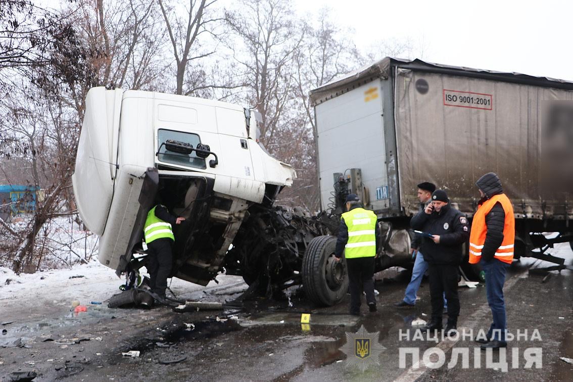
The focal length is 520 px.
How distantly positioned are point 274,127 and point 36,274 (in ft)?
50.6

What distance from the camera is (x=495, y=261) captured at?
14.3 ft

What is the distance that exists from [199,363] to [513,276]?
665 cm

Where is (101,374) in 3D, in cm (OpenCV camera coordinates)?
(-144, 143, 401)

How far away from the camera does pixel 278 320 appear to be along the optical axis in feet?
19.3

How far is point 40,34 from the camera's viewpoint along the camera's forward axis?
28.3ft

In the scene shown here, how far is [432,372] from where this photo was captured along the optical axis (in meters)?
3.74

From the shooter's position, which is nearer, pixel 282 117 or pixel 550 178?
pixel 550 178

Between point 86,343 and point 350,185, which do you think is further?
point 350,185

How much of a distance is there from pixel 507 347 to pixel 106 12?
1314cm

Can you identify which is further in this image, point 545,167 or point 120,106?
point 545,167

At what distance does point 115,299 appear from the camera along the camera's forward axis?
6609mm

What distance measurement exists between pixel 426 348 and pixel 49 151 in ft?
33.5

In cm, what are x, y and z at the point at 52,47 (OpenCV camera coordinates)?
(-400, -245, 880)

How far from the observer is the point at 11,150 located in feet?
32.3

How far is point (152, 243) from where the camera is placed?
5.89 metres

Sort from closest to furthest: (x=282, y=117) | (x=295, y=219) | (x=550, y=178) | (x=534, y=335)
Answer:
(x=534, y=335)
(x=295, y=219)
(x=550, y=178)
(x=282, y=117)

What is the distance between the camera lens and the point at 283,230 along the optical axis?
6777 mm

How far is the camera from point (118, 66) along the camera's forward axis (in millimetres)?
14445

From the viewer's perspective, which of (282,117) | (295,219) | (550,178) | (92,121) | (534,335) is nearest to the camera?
(534,335)

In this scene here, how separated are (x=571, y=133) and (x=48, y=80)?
9493mm

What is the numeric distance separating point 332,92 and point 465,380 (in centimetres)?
616

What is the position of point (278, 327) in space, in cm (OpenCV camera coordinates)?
(-8, 146, 549)
